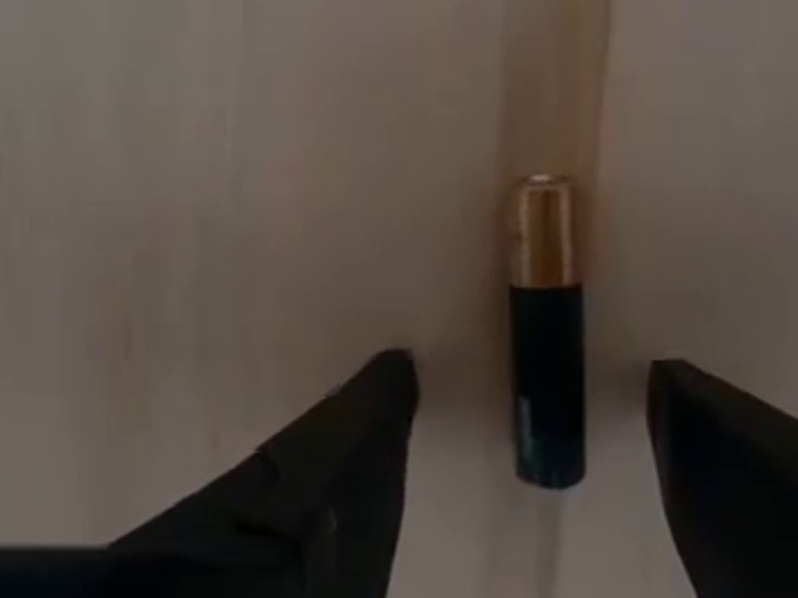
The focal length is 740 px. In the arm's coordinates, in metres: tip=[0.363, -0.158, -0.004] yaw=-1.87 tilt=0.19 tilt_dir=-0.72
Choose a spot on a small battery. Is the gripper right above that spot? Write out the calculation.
Small battery: at (549, 327)
Where the gripper would land: (522, 395)
Gap right in the image ≈ 0.001 m
Gap up in the image ≈ 0.013 m
Image right, in the arm's axes = (cos(yaw), sin(yaw)) = (cos(-1.87), sin(-1.87)) = (-0.295, -0.956)
Image up, in the arm's axes = (-sin(yaw), cos(yaw)) = (0.956, -0.295)
Move = gap right × image right + gap up × image up = 0.001 × (-0.295, -0.956) + 0.013 × (0.956, -0.295) = (0.012, -0.005) m
Target = tip + move = (0.363, -0.158) + (0.012, -0.005) = (0.375, -0.163) m
Distance to move = √(0.012² + (-0.005)²) = 0.013 m
Lined up (within 0.02 m)? 0.013 < 0.02, so yes
